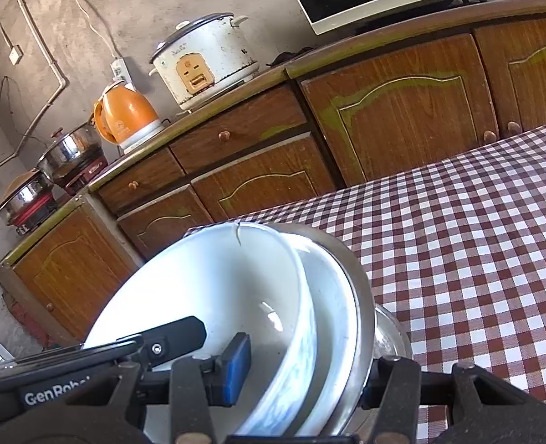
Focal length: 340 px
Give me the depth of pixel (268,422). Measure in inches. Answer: I'd say 3.2 inches.
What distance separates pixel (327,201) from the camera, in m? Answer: That's 0.630 metres.
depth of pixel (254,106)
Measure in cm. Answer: Pixel (254,106) sits about 73.1 centimetres away.
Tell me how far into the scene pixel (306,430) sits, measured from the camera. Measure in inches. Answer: 3.2 inches.
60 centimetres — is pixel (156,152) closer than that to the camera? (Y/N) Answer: N
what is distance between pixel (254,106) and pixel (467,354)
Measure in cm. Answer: Straight line: 64.8 centimetres.
